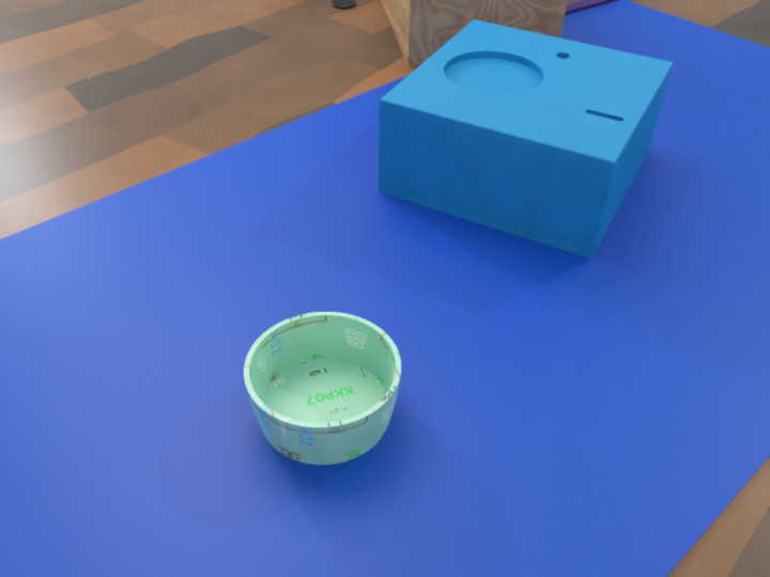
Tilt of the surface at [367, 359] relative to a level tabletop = 81°
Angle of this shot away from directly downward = 49°
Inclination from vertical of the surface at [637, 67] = 90°
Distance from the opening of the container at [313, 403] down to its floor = 2.2cm
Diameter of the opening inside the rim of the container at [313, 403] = 5.4cm
